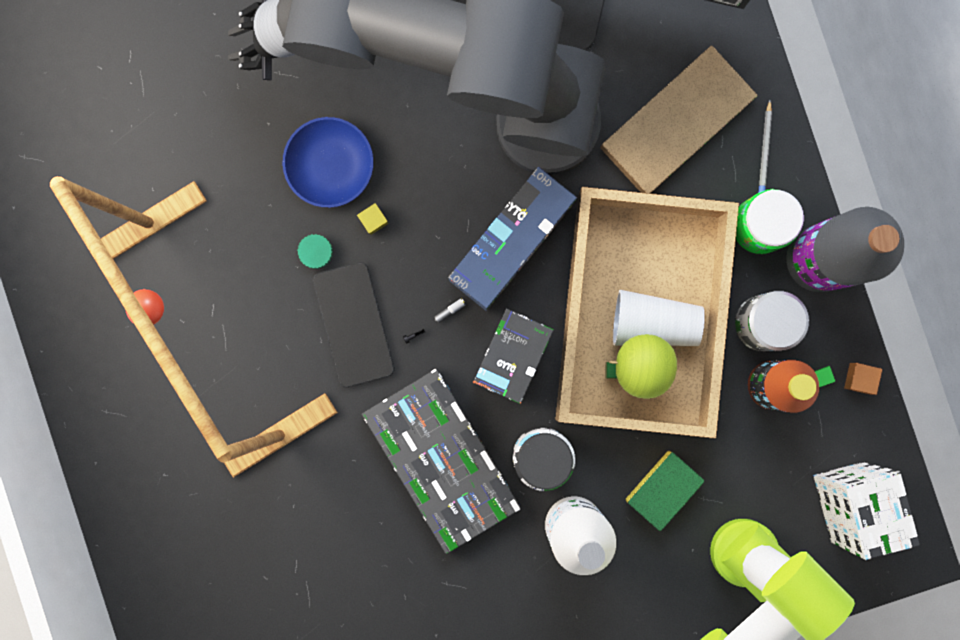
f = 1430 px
How far off is the jar at x=768, y=221 from the sponge at x=664, y=490, in feet? Reply in plain English.
Estimated: 1.2 feet.
Tell me how far into the scene the jar at x=768, y=221 sits, measured from the camera. I need it in feet. Reply in plain English.
Somewhere near 5.9 feet.
So how far is the spot at pixel x=184, y=587 from the box at x=866, y=510, in feet? Reply in plain English.
Looks like 2.9 feet.
Measure the spot at pixel x=624, y=313 to the bowl at x=327, y=162, straight line. I need it in feet. Reply in plain English.
Best guess: 1.4 feet.
Is the box at x=866, y=510 more distant from the camera than 2 feet? Yes or no?
yes
how far the spot at pixel x=872, y=387 from the spot at pixel x=182, y=171
I need it in feet. Reply in plain English.
About 3.1 feet, straight-line.
Camera-to-bowl at x=327, y=162 range, in feet? Reply in plain English.
6.2 feet from the camera.
Estimate the distance between the camera and the spot at pixel x=184, y=587. I need it in feet. Reply in plain English.
It's 6.2 feet away.
